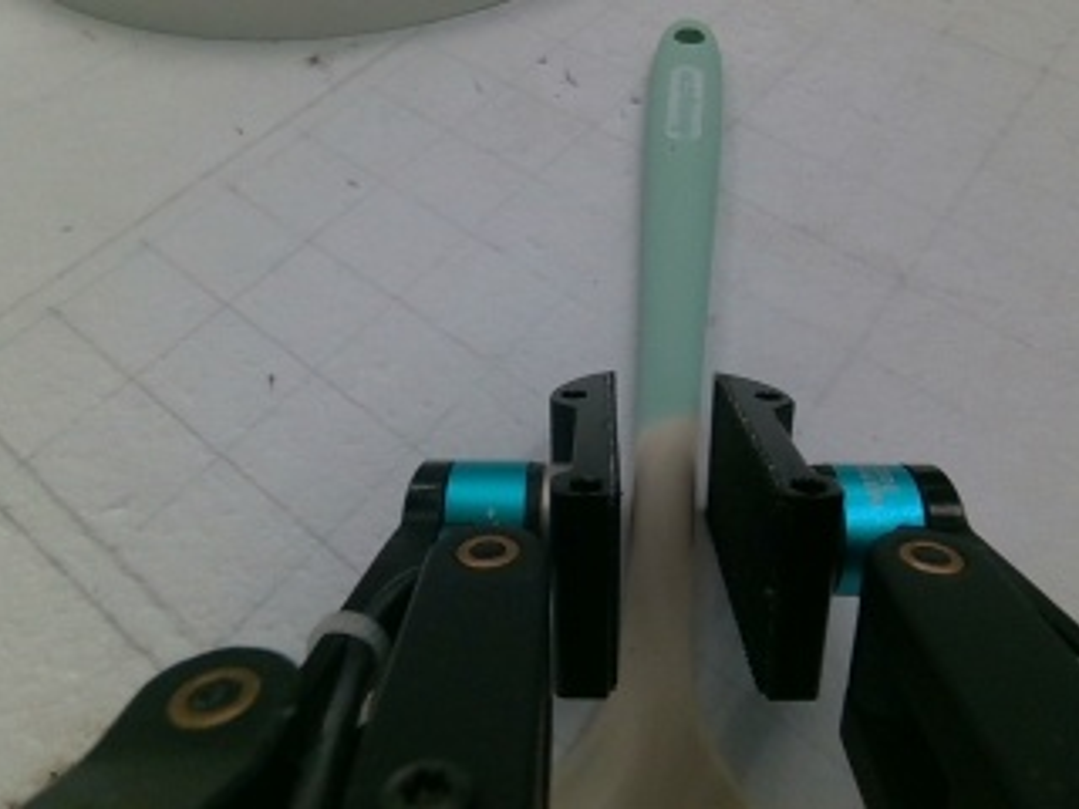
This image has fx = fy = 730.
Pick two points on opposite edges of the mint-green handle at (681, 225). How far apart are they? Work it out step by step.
True span: about 1.3 cm
Edges: (640, 224), (711, 227)
Span in the image = sqrt((711 - 640)^2 + (227 - 224)^2) = 71 px
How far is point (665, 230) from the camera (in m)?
0.136
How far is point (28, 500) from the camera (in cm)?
11.0
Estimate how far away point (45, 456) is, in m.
0.114
